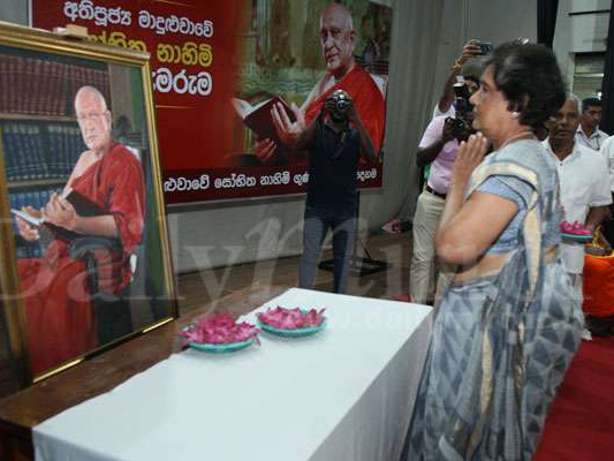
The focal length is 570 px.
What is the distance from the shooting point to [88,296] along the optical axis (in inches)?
49.3

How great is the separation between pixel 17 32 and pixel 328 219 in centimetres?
197

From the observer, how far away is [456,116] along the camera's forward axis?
2.77 metres

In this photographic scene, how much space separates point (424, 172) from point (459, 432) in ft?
10.0

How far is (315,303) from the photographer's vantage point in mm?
1650

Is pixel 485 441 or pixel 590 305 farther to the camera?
pixel 590 305

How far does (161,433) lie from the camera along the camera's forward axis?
895mm

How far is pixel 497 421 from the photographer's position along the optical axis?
1.30 meters

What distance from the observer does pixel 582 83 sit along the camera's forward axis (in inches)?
269

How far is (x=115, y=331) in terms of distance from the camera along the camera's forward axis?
132 cm

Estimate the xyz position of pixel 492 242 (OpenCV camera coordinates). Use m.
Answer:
(0.39, 0.03, 1.22)

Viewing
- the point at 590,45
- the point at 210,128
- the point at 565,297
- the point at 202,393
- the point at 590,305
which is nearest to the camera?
the point at 202,393

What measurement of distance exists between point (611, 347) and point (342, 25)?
11.6 ft

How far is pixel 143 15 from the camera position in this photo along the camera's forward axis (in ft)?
12.0

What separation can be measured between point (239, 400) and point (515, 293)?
649mm

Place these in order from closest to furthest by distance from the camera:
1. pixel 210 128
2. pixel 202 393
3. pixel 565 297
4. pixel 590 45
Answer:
pixel 202 393, pixel 565 297, pixel 210 128, pixel 590 45

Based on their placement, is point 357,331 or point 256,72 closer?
point 357,331

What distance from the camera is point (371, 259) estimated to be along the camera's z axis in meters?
5.04

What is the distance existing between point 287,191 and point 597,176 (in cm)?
257

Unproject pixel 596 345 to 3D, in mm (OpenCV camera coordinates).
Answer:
(1689, 670, 3374)

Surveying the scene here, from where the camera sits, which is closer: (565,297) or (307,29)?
(565,297)

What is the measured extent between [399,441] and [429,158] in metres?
1.85

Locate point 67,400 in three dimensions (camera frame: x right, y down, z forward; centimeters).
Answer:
(-43, 31, 101)
